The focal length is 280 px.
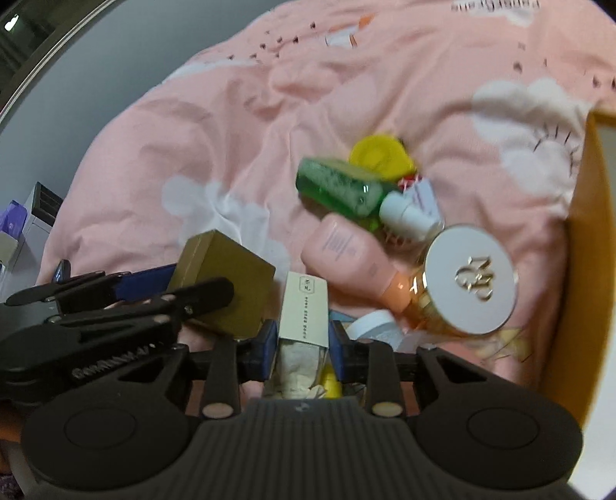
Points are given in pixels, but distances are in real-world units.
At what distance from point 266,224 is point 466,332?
6.92 inches

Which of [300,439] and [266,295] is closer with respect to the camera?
[300,439]

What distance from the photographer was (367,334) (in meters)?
0.18

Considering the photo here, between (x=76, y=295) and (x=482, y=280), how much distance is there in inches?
9.97

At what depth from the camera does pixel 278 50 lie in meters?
0.40

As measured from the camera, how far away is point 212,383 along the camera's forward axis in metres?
0.07

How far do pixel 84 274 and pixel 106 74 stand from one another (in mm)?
1107

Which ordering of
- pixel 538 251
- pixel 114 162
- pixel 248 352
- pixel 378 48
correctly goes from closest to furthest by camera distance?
pixel 248 352, pixel 538 251, pixel 114 162, pixel 378 48

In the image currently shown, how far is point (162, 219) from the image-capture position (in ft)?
0.70

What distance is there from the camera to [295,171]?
0.837 feet

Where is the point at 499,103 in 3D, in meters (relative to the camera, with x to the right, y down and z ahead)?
(0.164, -0.131, 0.175)

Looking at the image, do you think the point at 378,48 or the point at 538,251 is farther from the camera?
the point at 378,48

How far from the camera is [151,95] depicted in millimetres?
251

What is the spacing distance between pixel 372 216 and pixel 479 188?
0.298ft

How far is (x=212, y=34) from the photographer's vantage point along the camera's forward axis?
3.139 feet

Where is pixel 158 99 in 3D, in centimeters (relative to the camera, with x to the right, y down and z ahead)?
(-15.6, -17.1, 24.6)

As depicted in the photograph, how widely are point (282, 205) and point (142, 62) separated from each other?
1.15 m

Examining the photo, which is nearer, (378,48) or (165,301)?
(165,301)

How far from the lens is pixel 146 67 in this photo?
861 mm

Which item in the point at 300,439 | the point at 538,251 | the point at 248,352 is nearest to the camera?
the point at 300,439

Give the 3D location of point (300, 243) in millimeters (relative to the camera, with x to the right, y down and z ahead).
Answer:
(-2, -12, 225)

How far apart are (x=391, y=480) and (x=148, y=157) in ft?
0.91

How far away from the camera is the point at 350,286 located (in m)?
0.19
